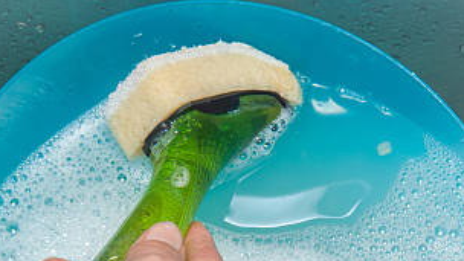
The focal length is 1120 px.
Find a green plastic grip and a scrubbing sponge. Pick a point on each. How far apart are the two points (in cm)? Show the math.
Green plastic grip: at (157, 205), depth ≈ 54.1 cm
Scrubbing sponge: at (191, 86), depth ≈ 54.6 cm
Difference across the image ≈ 6.0 cm
Depth difference = 54.6 - 54.1 = 0.5 cm
Total distance = √(difference across the image² + depth difference²) = √(6.0² + 0.5²) = 6.0 cm
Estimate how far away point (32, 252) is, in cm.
56.7
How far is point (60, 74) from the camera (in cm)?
56.4
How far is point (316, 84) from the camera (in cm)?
58.1
